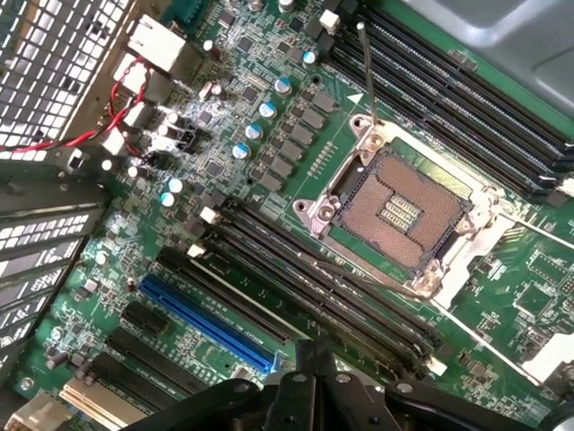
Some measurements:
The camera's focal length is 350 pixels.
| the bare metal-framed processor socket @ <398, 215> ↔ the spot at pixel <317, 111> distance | 73 mm |
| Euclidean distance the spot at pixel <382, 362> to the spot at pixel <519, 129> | 149 mm |
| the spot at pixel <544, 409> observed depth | 206 mm |
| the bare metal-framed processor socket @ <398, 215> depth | 198 mm |
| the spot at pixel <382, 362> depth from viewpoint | 205 mm |
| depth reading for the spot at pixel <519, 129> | 187 mm |
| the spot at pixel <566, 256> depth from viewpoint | 195 mm |
